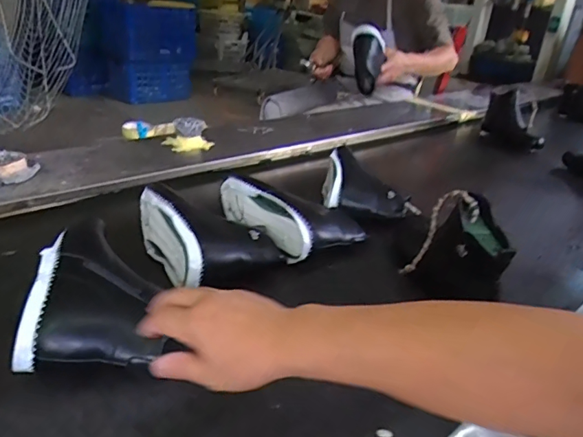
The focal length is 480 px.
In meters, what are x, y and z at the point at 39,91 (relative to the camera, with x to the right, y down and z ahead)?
(-0.483, -0.243, 0.926)

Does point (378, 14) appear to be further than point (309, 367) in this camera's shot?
Yes

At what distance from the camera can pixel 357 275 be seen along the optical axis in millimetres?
720

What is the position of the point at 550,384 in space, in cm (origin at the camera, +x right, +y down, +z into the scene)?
(15.8, 10.1, 29.5)

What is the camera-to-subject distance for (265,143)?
1257 millimetres

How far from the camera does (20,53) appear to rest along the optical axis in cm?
92.1

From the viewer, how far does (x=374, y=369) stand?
34.0 centimetres

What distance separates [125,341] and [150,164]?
0.514 metres

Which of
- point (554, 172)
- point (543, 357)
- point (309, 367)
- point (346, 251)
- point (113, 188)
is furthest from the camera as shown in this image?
point (554, 172)

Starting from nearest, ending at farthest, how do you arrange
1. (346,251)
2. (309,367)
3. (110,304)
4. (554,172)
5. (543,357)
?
(543,357)
(309,367)
(110,304)
(346,251)
(554,172)

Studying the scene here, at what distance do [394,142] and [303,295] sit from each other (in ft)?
3.080

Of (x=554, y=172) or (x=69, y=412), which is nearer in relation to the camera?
(x=69, y=412)

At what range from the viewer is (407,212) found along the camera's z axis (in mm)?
883

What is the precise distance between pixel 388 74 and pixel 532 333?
1407 millimetres

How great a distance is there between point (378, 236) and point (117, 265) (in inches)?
16.28

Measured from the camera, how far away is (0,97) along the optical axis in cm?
94.4

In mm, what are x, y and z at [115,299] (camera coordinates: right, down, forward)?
(-189, 87, 518)

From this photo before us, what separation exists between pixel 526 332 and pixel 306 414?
0.788 ft

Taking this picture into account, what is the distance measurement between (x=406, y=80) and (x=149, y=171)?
1.328 meters

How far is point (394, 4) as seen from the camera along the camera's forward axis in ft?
5.252

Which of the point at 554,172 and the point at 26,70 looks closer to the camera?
the point at 26,70

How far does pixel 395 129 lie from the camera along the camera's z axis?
1502 mm

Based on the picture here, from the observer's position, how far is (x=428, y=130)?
1.650m
